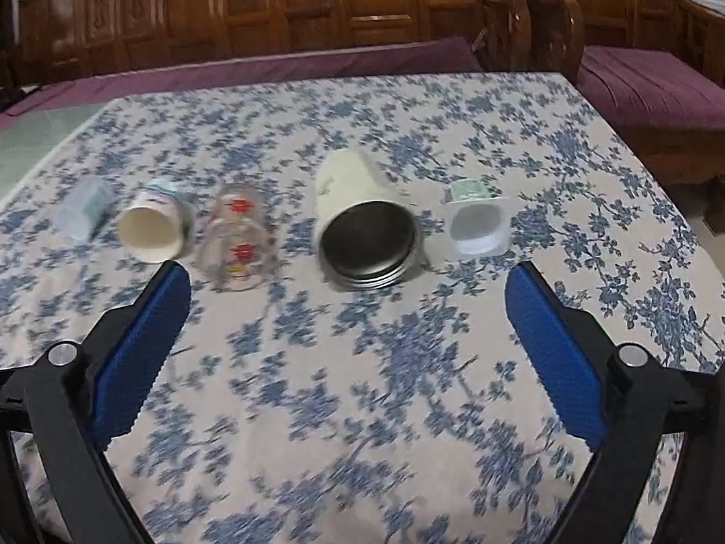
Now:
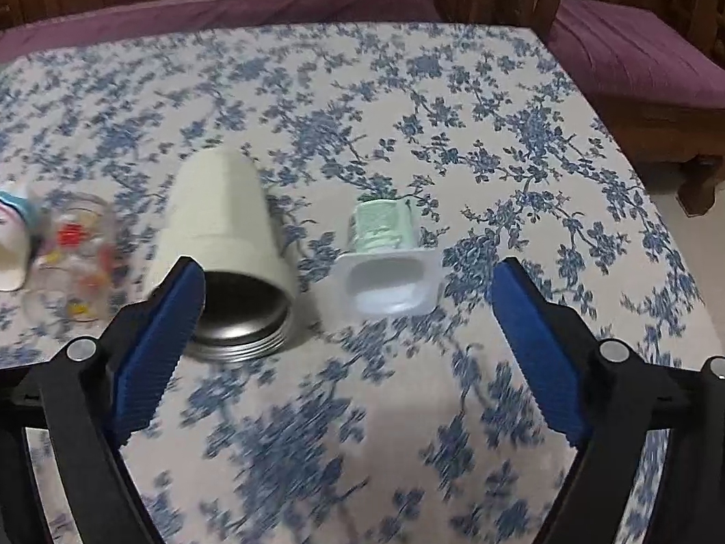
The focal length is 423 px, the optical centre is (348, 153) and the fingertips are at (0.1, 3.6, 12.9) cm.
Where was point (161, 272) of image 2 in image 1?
[325, 222]
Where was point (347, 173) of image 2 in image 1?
[433, 175]
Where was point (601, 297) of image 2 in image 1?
[625, 244]
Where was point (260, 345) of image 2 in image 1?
[389, 276]
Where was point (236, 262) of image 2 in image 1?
[389, 200]
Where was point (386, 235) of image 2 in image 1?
[474, 195]
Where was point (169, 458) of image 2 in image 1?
[324, 359]
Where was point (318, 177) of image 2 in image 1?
[412, 178]
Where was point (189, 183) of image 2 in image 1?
[335, 166]
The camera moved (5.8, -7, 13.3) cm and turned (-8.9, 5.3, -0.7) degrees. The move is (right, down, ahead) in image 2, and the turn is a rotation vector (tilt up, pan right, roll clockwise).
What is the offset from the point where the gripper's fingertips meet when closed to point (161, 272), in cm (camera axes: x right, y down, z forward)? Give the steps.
Match in image 1: (325, 222)
Lens distortion: too large to triangulate
Depth ~ 19.6 cm
Right of the camera ~ -9.6 cm
Down from the camera ~ 6.1 cm
Offset = (right, down, depth) - fingertips = (-9.6, 6.1, 19.6) - (0.1, 3.6, 12.9) = (-9.7, 2.5, 6.7) cm
Between the fingers? no
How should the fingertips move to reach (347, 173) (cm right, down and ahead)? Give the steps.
Match in image 1: (433, 175)
Lens distortion: small
With the camera's turn undone = (433, 175) rotated by (8.9, -5.3, 0.7) degrees = (393, 110)
Shift in y = 110 - 173 = -63 px
Pixels from centre = 110 - 153 = -43 px
Depth = (focal length * move down - pixels from centre * move ahead) / shift = (423 * (-7) - (-43) * 13.3) / (-63) = (-2961 - (-571.9)) / (-63) = -2389.1 / (-63) = 37.9 cm
Right of the camera = (x - centre x) * depth / focal length = (347 - 348) * 37.9 / 423 = -0.1 cm
Down from the camera = (y - centre y) * depth / focal length = (173 - 153) * 37.9 / 423 = 1.8 cm
Offset = (right, down, depth) - fingertips = (-0.1, 1.8, 37.9) - (0.1, 3.6, 12.9) = (-0.2, -1.8, 25.0) cm
Between the fingers? no
